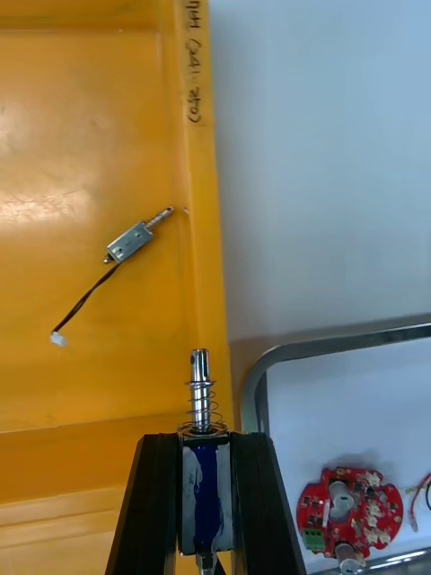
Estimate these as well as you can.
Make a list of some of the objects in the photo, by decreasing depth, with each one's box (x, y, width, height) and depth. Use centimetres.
1. red wire: [409, 473, 22, 59]; 31.7 cm
2. red circuit board: [297, 467, 106, 91]; 29.4 cm
3. metal tray: [242, 316, 189, 258]; 25.7 cm
4. yellow plastic tray: [0, 0, 232, 575]; 23.0 cm

